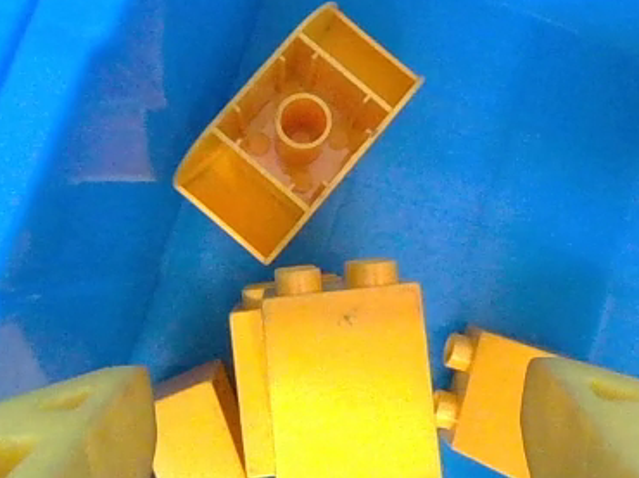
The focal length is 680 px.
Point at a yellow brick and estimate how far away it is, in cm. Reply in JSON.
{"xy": [480, 408], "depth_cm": 17.3}
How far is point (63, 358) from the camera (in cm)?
12.0
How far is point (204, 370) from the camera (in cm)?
17.3
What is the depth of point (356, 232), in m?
0.195
